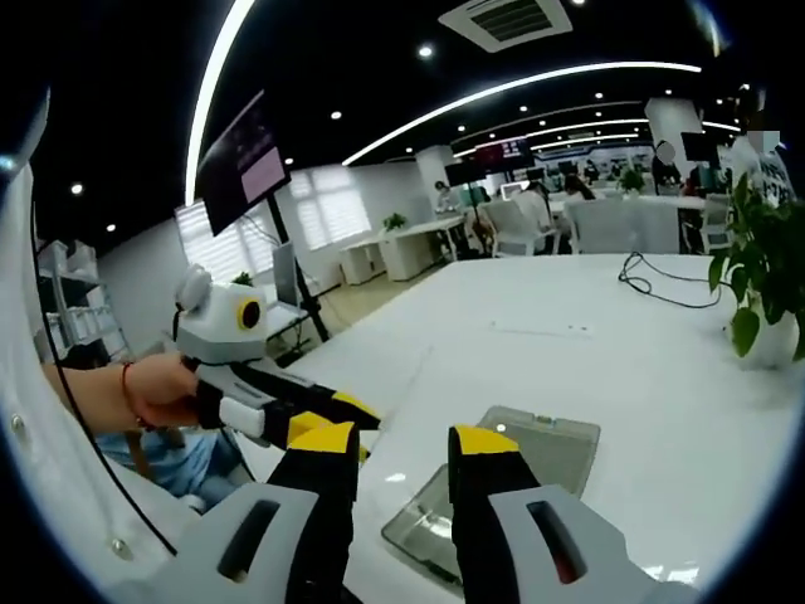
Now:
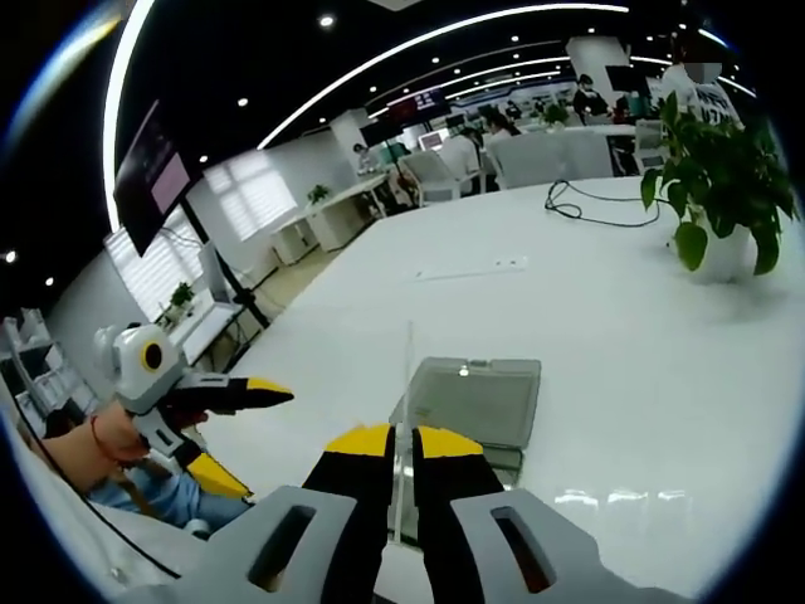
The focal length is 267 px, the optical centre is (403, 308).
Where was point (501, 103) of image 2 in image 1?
[580, 162]
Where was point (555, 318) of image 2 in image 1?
[616, 389]
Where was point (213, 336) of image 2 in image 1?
[271, 333]
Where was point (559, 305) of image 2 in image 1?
[621, 376]
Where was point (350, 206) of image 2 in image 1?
[423, 241]
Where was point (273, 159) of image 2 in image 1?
[356, 178]
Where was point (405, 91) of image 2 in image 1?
[492, 136]
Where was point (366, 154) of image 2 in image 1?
[447, 192]
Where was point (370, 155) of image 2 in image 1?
[450, 194]
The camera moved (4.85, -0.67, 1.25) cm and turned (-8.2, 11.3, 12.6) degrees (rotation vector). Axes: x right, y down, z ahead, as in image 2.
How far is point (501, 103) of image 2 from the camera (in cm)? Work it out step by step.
In image 1: (580, 162)
Lens distortion: too large to triangulate
Depth ~ 474.9 cm
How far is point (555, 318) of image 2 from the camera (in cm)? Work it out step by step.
In image 1: (616, 389)
Lens distortion: too large to triangulate
Depth ~ 36.1 cm
